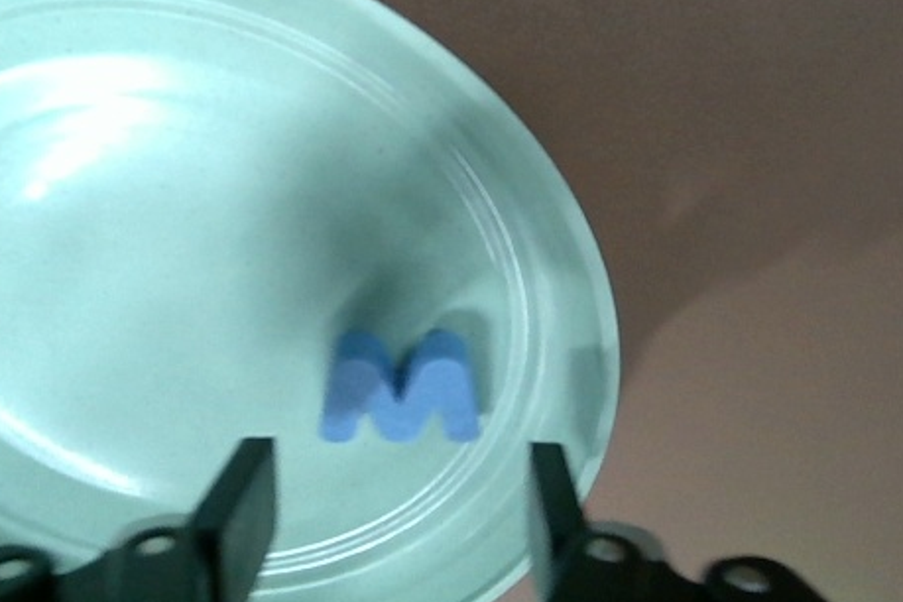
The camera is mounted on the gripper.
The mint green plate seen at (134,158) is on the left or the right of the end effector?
Left.
